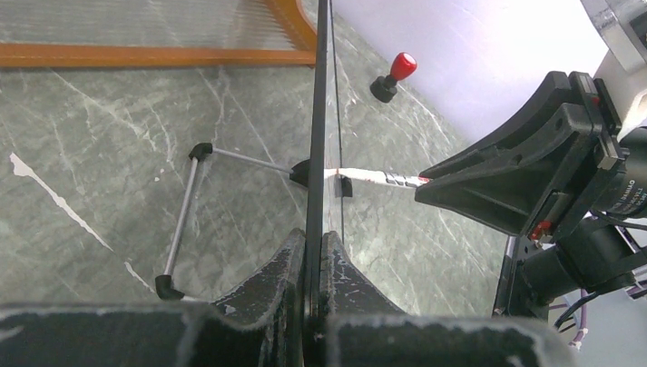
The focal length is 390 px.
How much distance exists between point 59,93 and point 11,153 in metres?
0.073

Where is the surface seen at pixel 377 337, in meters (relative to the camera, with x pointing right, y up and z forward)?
(0.005, -0.013, 0.033)

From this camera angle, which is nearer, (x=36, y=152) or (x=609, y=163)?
(x=609, y=163)

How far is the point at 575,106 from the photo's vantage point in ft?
0.718

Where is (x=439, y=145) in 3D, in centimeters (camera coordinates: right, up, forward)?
(19.5, 6.3, 65.1)

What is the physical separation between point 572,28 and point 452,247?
0.421 meters

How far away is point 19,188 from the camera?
0.903ft

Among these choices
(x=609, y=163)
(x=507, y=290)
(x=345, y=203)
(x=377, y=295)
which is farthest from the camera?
(x=507, y=290)

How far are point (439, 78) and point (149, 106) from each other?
56.7cm

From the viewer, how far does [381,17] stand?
30.04 inches

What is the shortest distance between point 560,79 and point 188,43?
1.271 ft

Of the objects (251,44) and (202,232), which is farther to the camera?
(251,44)

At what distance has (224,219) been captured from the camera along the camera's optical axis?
0.350m

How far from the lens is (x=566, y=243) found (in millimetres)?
477

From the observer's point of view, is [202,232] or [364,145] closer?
[202,232]

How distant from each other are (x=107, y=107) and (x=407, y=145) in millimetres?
403

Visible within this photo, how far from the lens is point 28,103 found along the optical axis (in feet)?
1.031

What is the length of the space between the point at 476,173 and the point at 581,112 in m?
0.071

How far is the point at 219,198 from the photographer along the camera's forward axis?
1.179ft

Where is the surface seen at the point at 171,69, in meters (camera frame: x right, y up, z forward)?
(-0.160, 0.121, 0.420)

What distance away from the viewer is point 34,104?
12.44 inches

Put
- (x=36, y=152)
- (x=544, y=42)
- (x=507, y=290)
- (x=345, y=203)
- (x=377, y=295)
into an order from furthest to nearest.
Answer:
(x=544, y=42), (x=507, y=290), (x=345, y=203), (x=36, y=152), (x=377, y=295)

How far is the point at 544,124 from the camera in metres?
0.234
